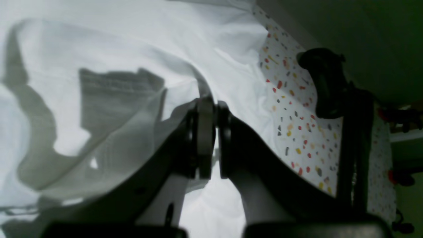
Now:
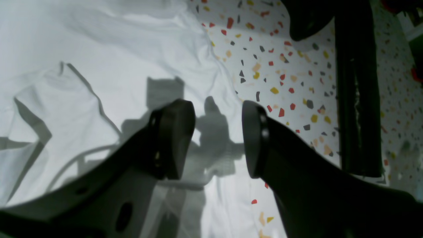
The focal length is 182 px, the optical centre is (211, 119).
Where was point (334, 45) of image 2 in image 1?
[341, 131]
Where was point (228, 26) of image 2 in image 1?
[278, 87]
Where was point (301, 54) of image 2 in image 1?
[320, 129]
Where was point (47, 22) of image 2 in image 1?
[157, 27]
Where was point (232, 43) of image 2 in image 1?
[278, 100]
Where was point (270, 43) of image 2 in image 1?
[301, 112]
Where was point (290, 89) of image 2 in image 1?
[308, 154]
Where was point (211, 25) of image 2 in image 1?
[267, 81]
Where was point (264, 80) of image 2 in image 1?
[293, 139]
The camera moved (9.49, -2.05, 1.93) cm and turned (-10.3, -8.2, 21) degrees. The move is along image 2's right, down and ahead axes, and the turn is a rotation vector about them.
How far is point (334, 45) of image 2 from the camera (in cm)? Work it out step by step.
Same point in image 1: (341, 131)
Lens distortion: small
Corrected for the turn = (341, 131) rotated by (10.3, 8.2, -21) degrees = (378, 38)
Shift in x = 378 - 334 = 44 px
Pixels from centre = 378 - 211 = 167 px
Depth = (focal length × move right - pixels from centre × move ahead) / shift = (182 × 9.49 - 167 × 1.93) / 44 = (1727.18 - 322.31) / 44 = 1404.87 / 44 = 31.9 cm
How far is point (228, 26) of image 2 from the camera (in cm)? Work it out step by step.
Same point in image 1: (278, 87)
Lens distortion: small
Corrected for the turn = (278, 87) rotated by (10.3, 8.2, -21) degrees = (289, 19)
Shift in x = 289 - 228 = 61 px
Pixels from centre = 289 - 211 = 78 px
Depth = (focal length × move right - pixels from centre × move ahead) / shift = (182 × 9.49 - 78 × 1.93) / 61 = (1727.18 - 150.54) / 61 = 1576.64 / 61 = 25.8 cm
